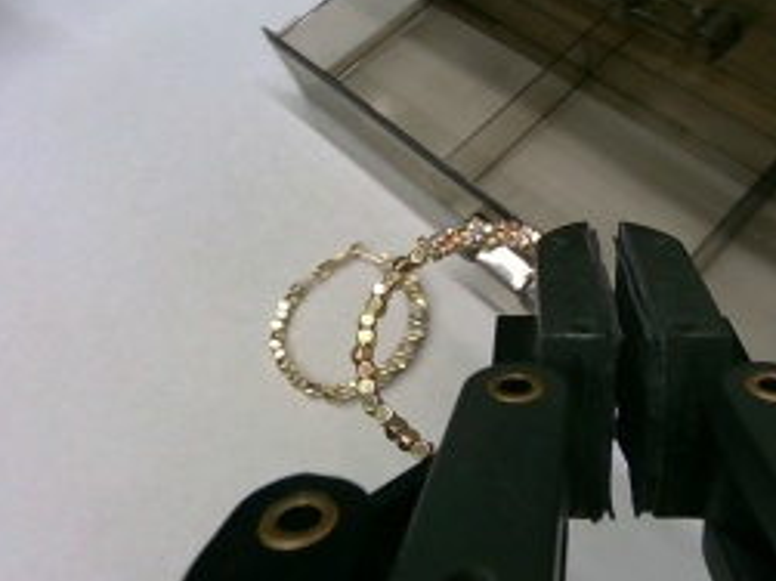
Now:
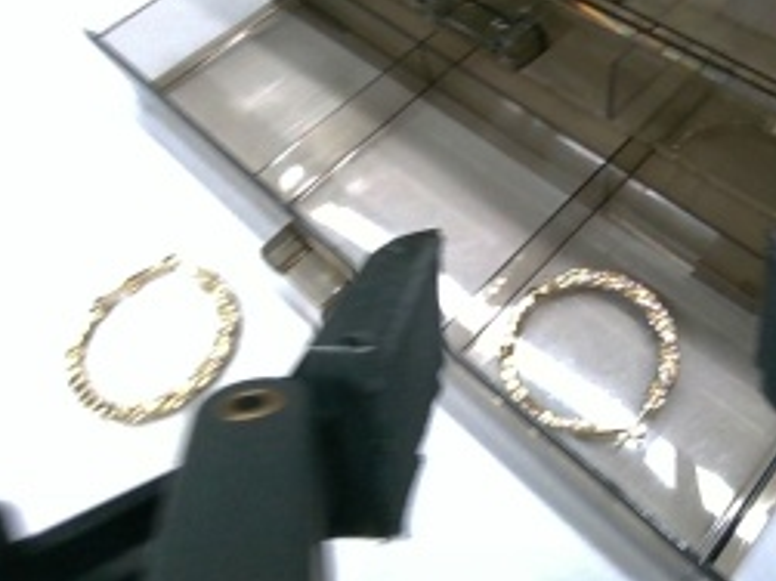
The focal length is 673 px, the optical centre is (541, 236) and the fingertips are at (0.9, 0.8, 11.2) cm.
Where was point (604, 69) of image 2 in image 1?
out of view
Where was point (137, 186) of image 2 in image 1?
[313, 179]
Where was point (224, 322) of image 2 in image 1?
[413, 307]
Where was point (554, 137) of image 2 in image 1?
[727, 126]
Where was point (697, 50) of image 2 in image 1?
out of view
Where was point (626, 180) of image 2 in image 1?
out of view
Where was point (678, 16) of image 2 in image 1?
out of view
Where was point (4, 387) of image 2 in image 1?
[218, 368]
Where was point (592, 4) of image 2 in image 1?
out of view
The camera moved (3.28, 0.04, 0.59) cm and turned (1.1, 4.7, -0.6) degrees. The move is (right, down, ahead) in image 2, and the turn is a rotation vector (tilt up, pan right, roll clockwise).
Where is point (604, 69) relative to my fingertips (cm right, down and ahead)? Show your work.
Match in image 1: out of view, so can't triangulate
Depth ≈ 14.9 cm
Right of the camera = (x − centre x) × depth / focal length = (604 − 541) × 14.9 / 673 = 1.4 cm
Down from the camera = (y − centre y) × depth / focal length = (69 − 236) × 14.9 / 673 = -3.7 cm
From the fingertips = (right, down, depth) − fingertips = (1.4, -3.7, 14.9) − (0.9, 0.8, 11.2) = (0.5, -4.5, 3.7) cm
Between the fingers? no
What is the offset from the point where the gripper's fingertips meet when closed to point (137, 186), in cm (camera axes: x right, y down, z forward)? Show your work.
Match in image 1: (313, 179)
Lens distortion: small
With the camera's turn undone = (313, 179) rotated by (-1.1, -4.7, 0.6) degrees = (251, 188)
Disparity in x = 251 − 137 = 114 px
Pixels from centre = 251 − 541 = -290 px
Depth = (focal length × move right − pixels from centre × move ahead) / disparity = (673 × 3.28 − (-290) × 0.59) / 114 = (2207.44 − (-171.1)) / 114 = 2378.54 / 114 = 20.9 cm
Right of the camera = (x − centre x) × depth / focal length = (137 − 541) × 20.9 / 673 = -12.5 cm
Down from the camera = (y − centre y) × depth / focal length = (186 − 236) × 20.9 / 673 = -1.6 cm
From the fingertips = (right, down, depth) − fingertips = (-12.5, -1.6, 20.9) − (0.9, 0.8, 11.2) = (-13.4, -2.4, 9.7) cm
Between the fingers? no
